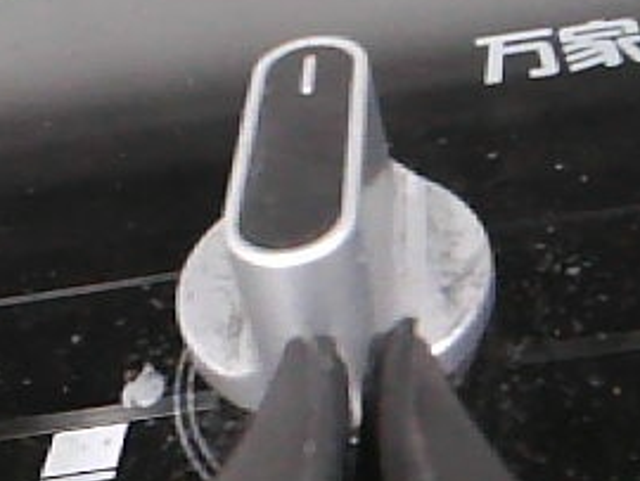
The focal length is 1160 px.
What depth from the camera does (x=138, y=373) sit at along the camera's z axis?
17.7 centimetres

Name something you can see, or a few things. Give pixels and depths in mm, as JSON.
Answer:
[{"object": "silver stove knob", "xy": [321, 219], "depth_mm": 134}]

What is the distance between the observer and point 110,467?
166mm

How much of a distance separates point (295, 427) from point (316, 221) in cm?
4.9

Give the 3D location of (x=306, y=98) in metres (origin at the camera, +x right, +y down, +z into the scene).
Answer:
(-0.002, -0.019, 0.152)

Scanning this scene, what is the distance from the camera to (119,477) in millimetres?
165

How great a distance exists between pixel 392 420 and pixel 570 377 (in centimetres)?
8.1

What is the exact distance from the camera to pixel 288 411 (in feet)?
0.296

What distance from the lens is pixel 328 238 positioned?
0.131 metres

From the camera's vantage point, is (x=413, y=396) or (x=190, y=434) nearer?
(x=413, y=396)

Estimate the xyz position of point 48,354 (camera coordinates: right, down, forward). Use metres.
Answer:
(-0.041, 0.017, 0.184)

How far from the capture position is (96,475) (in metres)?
0.166

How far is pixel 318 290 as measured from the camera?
5.24 inches

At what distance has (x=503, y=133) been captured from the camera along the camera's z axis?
20.6 cm

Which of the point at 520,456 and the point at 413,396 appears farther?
the point at 520,456

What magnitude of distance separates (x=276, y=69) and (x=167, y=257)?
1.92 inches

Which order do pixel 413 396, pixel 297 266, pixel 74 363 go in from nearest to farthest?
pixel 413 396
pixel 297 266
pixel 74 363

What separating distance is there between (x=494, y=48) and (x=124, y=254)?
83 millimetres
